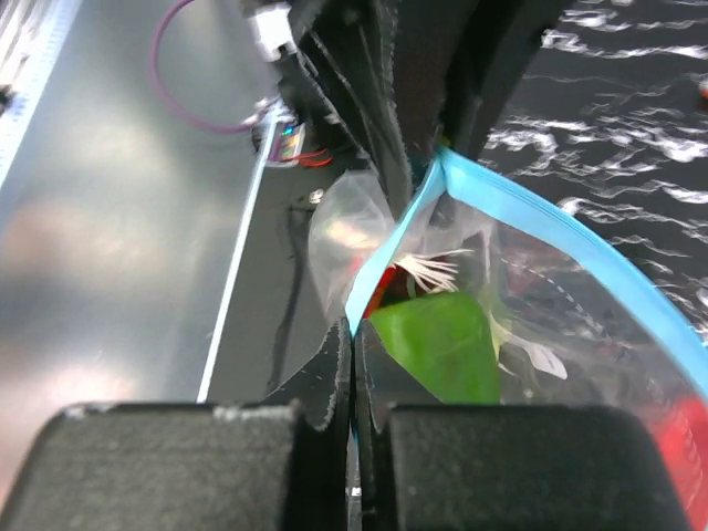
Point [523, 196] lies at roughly 138mm from the camera.
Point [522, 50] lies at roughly 109mm from the camera.
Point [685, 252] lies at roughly 415mm from the camera.
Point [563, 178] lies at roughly 452mm from the camera.
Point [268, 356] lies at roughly 436mm from the camera.
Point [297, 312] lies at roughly 446mm from the camera.
